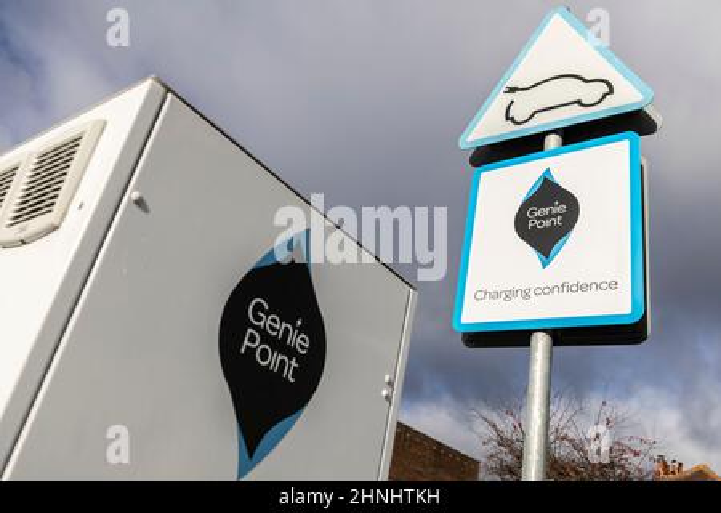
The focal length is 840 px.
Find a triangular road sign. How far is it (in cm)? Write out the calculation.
Location: (556, 85)
Endpoints: (460, 138), (619, 60)
Apparent size = sqrt((619 - 460)^2 + (138 - 60)^2) = 177 px
Real size: about 57.9 cm
Distance from the camera = focal length * real size / apparent size = 840 * 57.9 / 177 = 274.8 cm
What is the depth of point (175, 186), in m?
1.538
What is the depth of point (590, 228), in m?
2.359
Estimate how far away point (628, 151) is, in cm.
243.5
